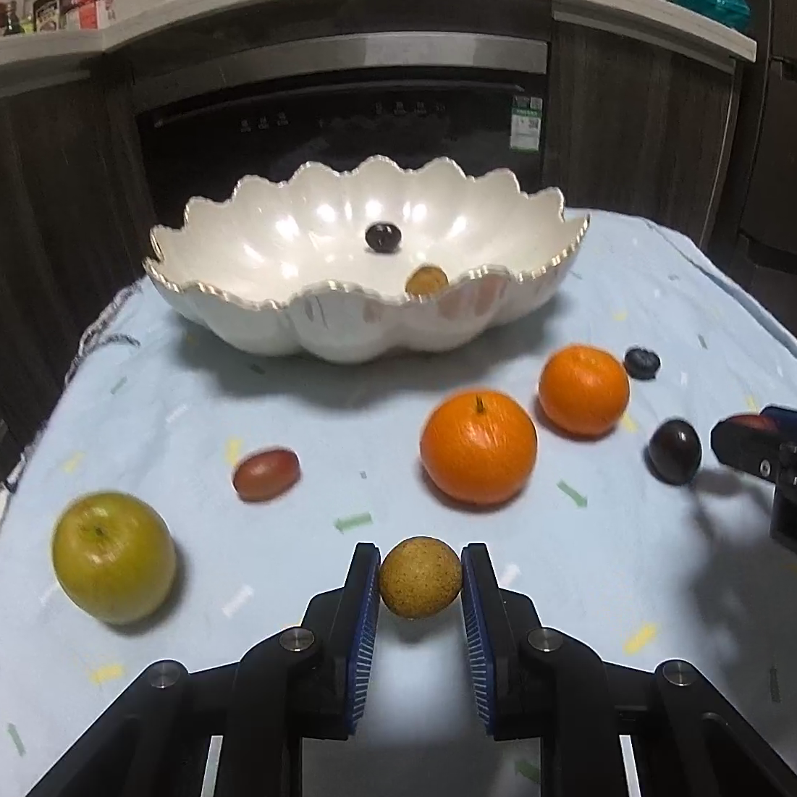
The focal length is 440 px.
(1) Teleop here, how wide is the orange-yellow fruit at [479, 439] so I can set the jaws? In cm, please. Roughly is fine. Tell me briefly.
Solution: The orange-yellow fruit at [479, 439] has a width of 4 cm.
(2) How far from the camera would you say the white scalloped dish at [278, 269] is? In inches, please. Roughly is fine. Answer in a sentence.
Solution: The white scalloped dish at [278, 269] is at a depth of 12 in.
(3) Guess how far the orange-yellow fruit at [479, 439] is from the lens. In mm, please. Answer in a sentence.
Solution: From the viewpoint of this photo, the orange-yellow fruit at [479, 439] is 157 mm away.
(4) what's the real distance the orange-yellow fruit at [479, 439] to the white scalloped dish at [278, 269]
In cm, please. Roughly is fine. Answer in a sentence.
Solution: The real-world distance between the orange-yellow fruit at [479, 439] and the white scalloped dish at [278, 269] is approximately 24 cm.
